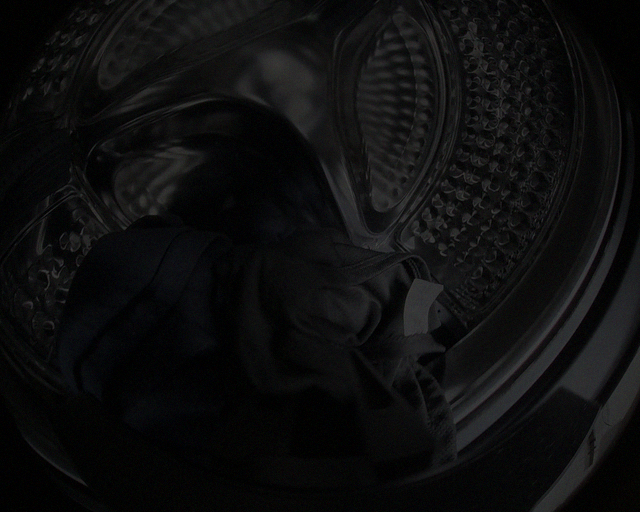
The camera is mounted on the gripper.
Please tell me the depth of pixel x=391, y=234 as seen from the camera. 28.1 centimeters
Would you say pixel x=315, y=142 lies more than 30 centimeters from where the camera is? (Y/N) N
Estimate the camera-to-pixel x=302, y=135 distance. 13.8 centimeters
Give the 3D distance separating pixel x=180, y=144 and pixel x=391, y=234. 31.3 centimeters
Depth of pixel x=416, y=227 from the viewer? 25.5 centimeters
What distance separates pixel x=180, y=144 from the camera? 12.3 centimeters
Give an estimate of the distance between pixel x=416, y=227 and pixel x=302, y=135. 21.8 centimeters
